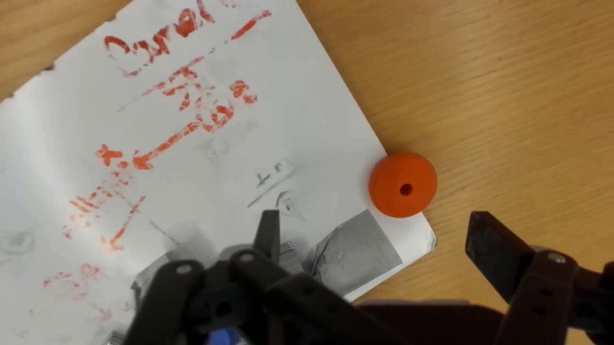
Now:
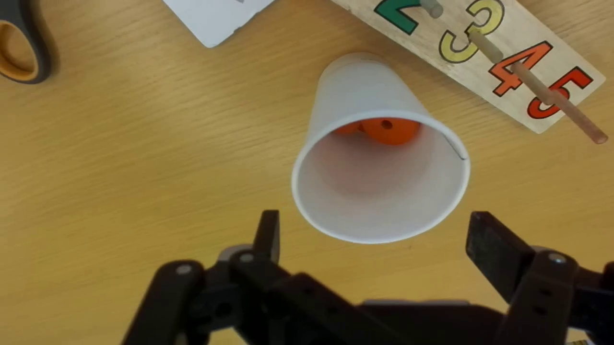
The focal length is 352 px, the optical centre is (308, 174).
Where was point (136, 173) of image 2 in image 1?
out of view
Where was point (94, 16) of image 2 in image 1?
out of view
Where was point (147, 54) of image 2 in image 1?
out of view
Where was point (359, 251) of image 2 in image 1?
out of view
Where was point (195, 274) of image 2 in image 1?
on the gripper
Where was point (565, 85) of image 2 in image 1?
out of view
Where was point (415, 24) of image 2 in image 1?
out of view
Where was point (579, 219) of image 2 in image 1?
out of view
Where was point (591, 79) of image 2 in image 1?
out of view
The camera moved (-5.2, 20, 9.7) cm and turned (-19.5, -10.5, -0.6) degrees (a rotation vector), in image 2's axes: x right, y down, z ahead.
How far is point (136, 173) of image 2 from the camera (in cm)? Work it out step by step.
Same point in image 1: out of view, so can't triangulate
Estimated depth ≈ 31.0 cm
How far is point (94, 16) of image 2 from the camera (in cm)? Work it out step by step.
Same point in image 1: out of view, so can't triangulate
Estimated depth ≈ 22.6 cm
